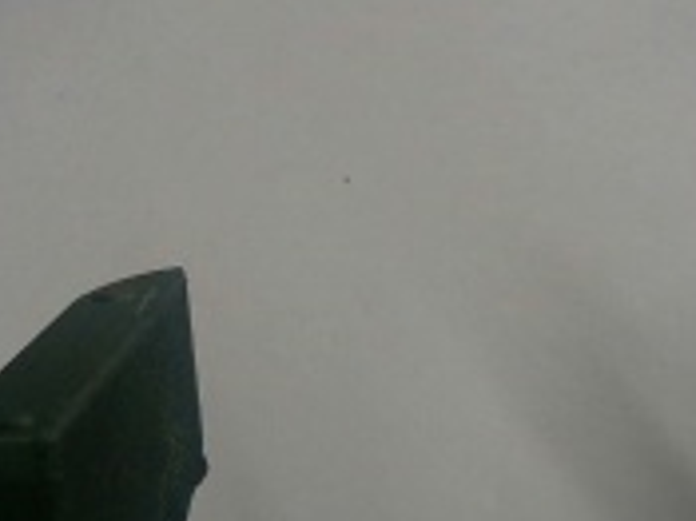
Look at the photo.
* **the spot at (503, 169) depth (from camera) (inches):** 7.1
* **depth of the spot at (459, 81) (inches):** 7.8
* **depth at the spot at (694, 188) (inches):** 6.4
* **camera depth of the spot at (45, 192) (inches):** 9.1
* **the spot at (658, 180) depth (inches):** 6.5
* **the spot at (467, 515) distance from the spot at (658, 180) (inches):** 2.9
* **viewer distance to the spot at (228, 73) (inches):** 8.9
